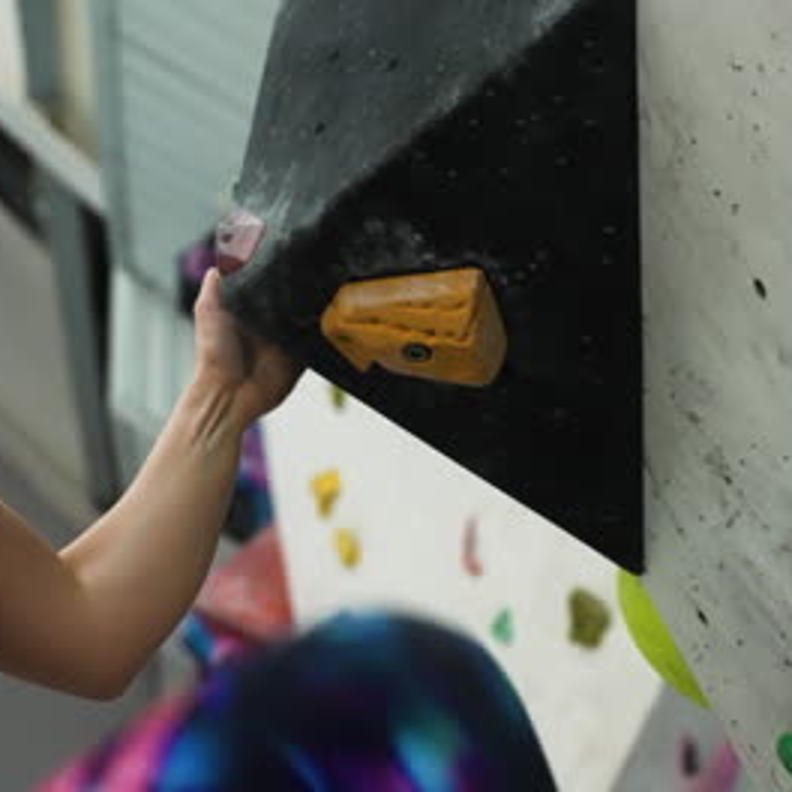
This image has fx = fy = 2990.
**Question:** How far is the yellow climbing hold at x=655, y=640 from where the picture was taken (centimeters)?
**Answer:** 269.6

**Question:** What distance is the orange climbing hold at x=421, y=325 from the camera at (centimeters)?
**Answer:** 236.0

